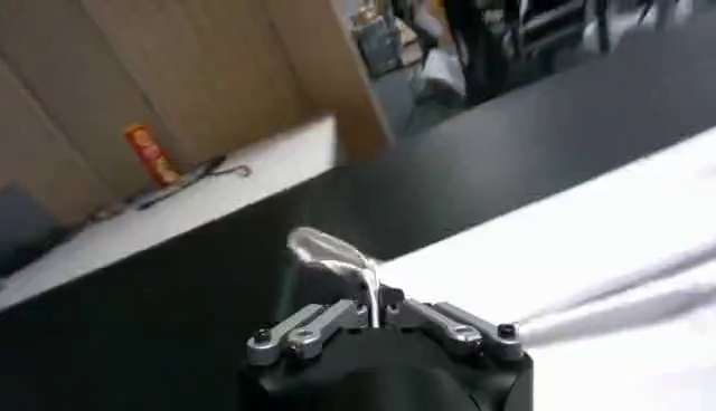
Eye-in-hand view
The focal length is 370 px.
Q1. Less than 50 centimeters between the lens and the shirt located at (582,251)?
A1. Yes

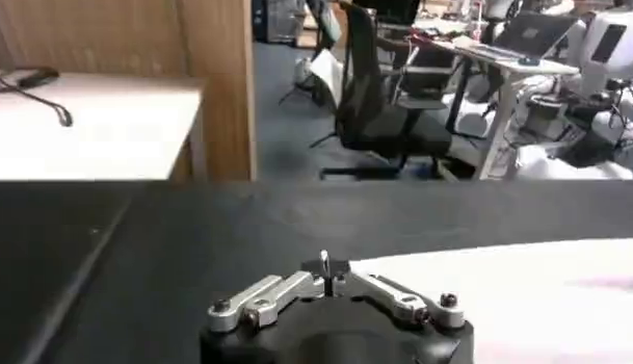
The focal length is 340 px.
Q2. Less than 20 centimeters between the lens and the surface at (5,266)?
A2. No

